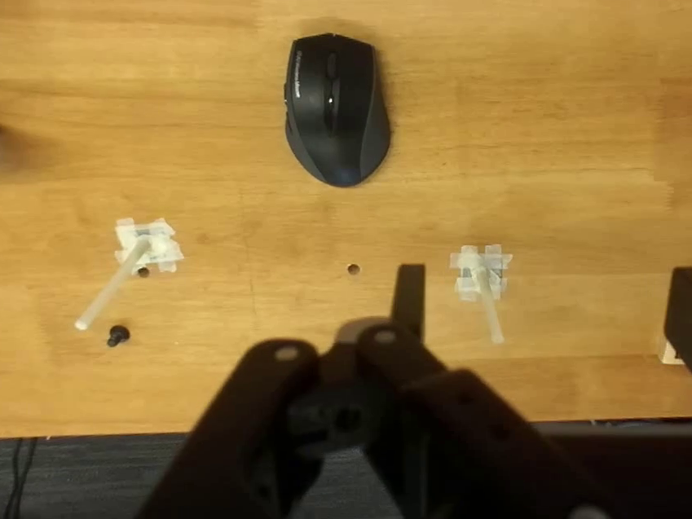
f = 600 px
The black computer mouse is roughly six centimetres across.
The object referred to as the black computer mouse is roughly ten centimetres long.
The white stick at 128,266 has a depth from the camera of forty-two centimetres.
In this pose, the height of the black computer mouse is four centimetres.
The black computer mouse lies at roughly thirty-eight centimetres from the camera.
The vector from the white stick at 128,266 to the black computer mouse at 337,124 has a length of nineteen centimetres.
